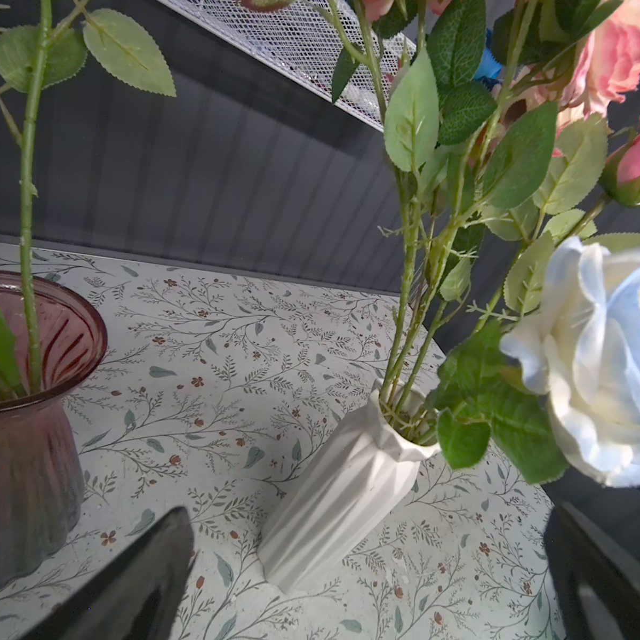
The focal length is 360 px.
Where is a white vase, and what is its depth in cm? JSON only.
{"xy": [359, 476], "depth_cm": 27.8}
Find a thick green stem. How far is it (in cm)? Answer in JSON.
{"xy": [32, 343], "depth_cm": 22.3}
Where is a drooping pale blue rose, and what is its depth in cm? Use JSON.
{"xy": [626, 345], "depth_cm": 11.3}
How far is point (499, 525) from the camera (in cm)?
59.5
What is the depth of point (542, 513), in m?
0.672
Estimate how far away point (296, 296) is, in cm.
74.9
